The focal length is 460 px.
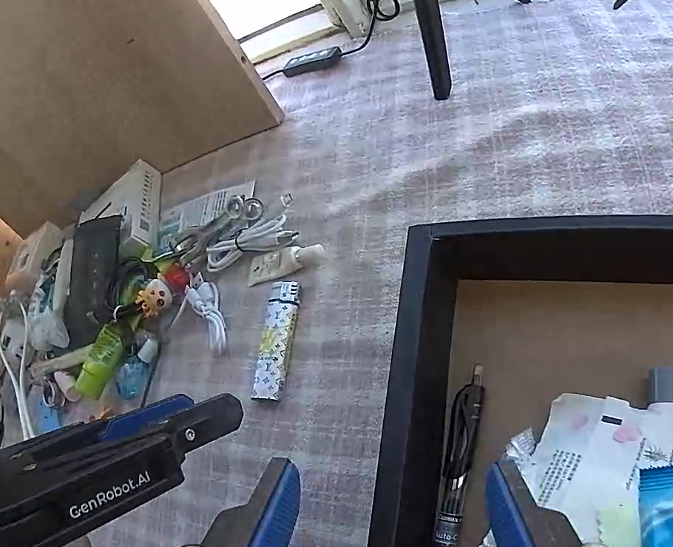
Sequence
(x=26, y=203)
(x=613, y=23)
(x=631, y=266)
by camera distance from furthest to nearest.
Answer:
(x=26, y=203), (x=613, y=23), (x=631, y=266)

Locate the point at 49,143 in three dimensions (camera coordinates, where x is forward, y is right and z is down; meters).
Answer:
(0.460, -0.348, -0.170)

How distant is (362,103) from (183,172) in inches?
8.30

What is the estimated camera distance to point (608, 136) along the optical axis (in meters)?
0.249

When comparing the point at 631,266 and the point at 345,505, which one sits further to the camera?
the point at 345,505

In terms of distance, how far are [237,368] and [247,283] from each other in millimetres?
66

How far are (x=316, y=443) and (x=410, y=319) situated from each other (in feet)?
0.337

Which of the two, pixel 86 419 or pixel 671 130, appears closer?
pixel 671 130

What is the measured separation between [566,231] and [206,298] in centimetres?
25.6

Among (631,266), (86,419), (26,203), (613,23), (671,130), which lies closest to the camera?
(631,266)

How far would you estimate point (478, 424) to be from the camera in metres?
0.207

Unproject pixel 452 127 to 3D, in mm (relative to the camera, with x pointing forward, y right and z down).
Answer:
(312, 80, -108)

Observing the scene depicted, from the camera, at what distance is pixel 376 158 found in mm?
333

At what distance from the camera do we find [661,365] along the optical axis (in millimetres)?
178

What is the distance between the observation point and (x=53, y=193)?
0.534 meters

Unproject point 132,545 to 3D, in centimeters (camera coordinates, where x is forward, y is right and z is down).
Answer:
(29.3, -17.3, 20.6)

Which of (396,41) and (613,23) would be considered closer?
(613,23)

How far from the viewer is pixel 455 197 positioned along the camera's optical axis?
0.283m

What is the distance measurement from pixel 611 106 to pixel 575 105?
2.6 centimetres

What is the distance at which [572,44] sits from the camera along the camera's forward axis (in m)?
0.300

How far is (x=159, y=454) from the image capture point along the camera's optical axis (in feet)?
0.441

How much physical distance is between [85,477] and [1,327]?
0.538 meters

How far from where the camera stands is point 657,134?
0.760ft
